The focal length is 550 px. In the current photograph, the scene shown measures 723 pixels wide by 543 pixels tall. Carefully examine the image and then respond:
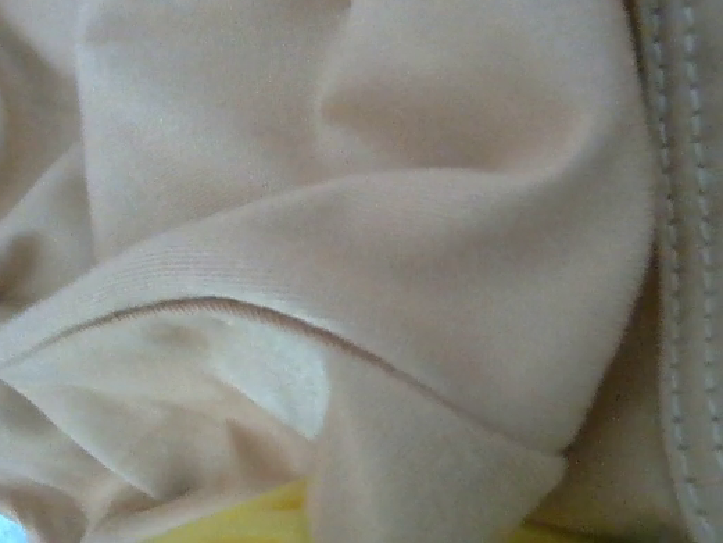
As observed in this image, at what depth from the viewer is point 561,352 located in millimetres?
65

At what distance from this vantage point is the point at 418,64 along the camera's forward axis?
80 millimetres

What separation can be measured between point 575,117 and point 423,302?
0.03 metres

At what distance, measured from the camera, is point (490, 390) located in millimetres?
64

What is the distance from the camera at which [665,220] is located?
7.1 cm

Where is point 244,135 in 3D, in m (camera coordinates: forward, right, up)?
(0.098, -0.021, 0.024)

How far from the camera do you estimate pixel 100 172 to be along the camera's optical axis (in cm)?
11.5

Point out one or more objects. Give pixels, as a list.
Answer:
- cloth (412, 168)

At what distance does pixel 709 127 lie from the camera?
0.226 feet

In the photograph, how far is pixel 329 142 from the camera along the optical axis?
0.295 ft

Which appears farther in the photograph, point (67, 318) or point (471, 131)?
point (67, 318)

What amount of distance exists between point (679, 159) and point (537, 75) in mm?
21

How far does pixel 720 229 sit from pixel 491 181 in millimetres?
30

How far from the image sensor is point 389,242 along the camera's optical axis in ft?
0.23

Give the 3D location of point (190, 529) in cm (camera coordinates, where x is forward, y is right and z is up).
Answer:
(6.9, -2.2, -3.4)

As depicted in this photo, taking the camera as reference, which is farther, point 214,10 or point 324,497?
point 214,10

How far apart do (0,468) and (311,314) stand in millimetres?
132
